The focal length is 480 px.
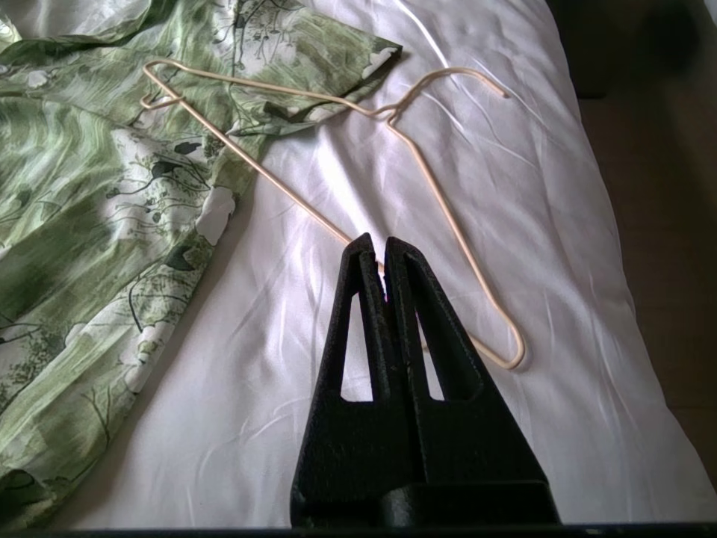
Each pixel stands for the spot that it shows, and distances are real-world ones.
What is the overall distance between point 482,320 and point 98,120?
0.33 metres

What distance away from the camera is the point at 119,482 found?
0.26m

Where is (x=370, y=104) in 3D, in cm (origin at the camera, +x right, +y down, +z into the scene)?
(1.0, -14.4, 42.2)

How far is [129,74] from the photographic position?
0.45 meters

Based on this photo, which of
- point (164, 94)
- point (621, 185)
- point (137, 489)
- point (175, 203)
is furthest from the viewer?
point (621, 185)

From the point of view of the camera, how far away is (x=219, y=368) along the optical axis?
28.8cm

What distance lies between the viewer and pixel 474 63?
0.46m

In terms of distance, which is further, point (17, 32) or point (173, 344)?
point (17, 32)

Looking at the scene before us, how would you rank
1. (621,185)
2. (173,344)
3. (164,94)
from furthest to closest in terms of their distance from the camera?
(621,185) > (164,94) > (173,344)

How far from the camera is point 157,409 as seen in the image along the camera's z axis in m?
0.27

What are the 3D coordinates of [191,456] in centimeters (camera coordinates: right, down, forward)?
(-9.3, 10.4, 26.3)

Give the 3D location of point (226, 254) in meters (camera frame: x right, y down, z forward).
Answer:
(-0.093, -0.010, 0.334)

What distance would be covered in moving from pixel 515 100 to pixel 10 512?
1.515 feet

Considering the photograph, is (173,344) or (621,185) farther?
(621,185)

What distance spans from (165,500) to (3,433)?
9.6 centimetres

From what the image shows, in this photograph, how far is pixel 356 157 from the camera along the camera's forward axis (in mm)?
387

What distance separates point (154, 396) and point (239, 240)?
0.12 meters

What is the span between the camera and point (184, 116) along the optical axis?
41.6cm

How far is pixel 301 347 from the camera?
299mm

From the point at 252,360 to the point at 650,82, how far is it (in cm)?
148.8

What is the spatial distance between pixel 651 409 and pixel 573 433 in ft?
0.20

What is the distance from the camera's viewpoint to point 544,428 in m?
0.27

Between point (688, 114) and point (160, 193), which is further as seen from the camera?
point (688, 114)
